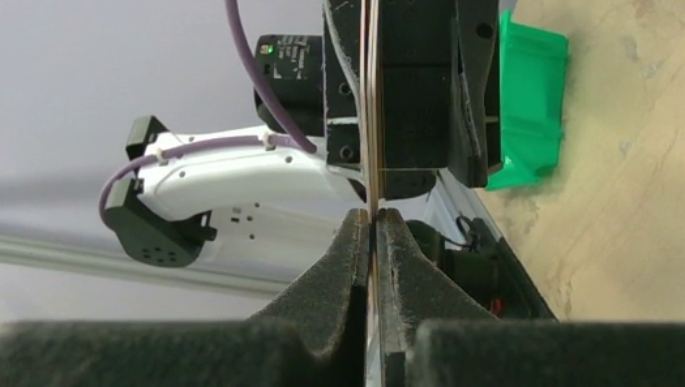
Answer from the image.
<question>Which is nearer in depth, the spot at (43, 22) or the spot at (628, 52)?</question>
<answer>The spot at (628, 52)</answer>
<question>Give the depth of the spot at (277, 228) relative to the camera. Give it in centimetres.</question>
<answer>56.9 cm</answer>
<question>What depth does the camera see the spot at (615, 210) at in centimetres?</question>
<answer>48.5 cm</answer>
